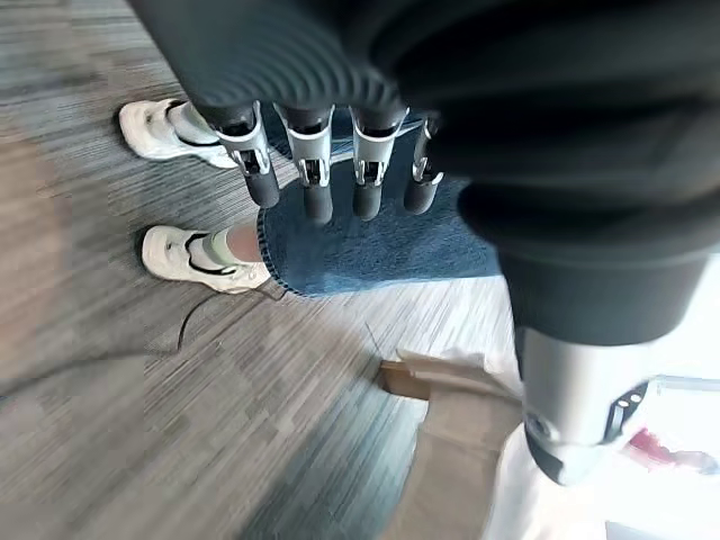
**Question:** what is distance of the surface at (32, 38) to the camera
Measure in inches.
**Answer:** It's 19.5 in away.

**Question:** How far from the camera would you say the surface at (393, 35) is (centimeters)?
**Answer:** Around 6.1 cm.

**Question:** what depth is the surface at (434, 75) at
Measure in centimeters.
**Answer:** Its depth is about 6.2 cm.

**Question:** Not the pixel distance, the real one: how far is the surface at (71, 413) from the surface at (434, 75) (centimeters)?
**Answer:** They're about 69.7 cm apart.

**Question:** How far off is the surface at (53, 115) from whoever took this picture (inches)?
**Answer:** Maybe 20.4 in.

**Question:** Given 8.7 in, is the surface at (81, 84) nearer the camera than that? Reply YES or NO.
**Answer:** NO.

